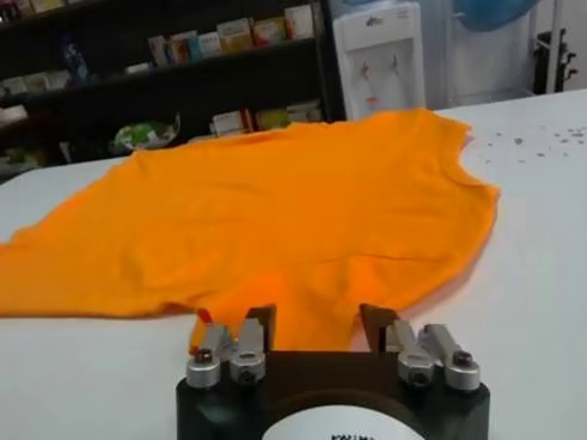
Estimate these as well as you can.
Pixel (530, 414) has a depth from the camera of 17.6 centimeters.
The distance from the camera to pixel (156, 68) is 175.9 centimeters.
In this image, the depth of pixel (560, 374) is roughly 18.9 centimeters.
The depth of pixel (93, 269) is 38.5 centimeters.
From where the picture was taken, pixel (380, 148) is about 49.0 centimeters away.
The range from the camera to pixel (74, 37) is 198.6 centimeters.
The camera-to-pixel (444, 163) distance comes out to 41.2 centimeters.
